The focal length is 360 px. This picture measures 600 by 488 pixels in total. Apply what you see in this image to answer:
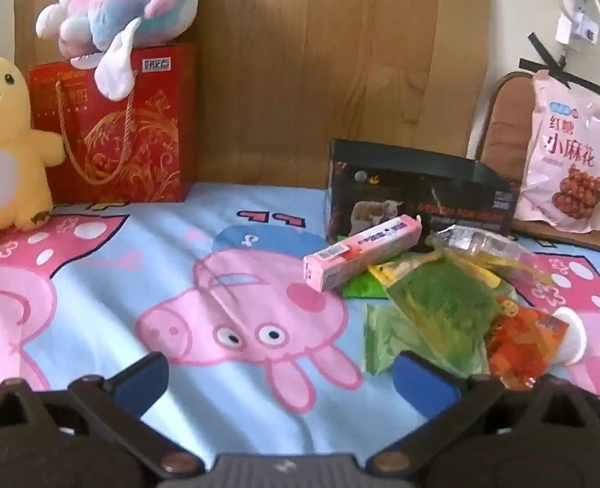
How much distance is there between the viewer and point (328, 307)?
27.1 centimetres

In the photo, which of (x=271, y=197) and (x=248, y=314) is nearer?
(x=248, y=314)

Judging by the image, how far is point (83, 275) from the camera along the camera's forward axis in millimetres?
268

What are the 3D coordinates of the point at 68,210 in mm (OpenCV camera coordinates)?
(-300, -49, 394)

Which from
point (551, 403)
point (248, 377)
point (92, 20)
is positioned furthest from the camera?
point (92, 20)

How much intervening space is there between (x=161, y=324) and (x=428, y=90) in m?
0.464

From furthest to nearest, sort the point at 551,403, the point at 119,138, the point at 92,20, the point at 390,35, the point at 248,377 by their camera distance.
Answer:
the point at 390,35 > the point at 119,138 > the point at 92,20 > the point at 248,377 > the point at 551,403

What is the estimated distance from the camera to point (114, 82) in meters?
0.312

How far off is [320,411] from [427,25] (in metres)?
0.489

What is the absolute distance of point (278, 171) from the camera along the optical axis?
1.742ft

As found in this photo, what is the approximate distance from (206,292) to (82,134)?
280mm

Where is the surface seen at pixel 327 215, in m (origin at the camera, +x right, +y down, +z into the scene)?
(0.029, -0.030, 0.378)

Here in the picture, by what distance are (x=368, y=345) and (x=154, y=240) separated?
229mm

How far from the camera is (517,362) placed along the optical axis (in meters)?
0.201

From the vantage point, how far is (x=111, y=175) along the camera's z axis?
0.381 meters

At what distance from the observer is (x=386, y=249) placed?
0.292 meters

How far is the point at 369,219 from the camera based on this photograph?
344 millimetres

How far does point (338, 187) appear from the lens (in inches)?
13.16

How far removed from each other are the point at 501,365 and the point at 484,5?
49.0 cm

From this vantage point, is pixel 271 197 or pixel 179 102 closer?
pixel 179 102

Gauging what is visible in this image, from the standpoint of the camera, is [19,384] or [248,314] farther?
[248,314]

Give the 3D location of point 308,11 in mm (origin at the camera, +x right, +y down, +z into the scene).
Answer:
(15, -317, 413)

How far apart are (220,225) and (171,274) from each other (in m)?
0.102
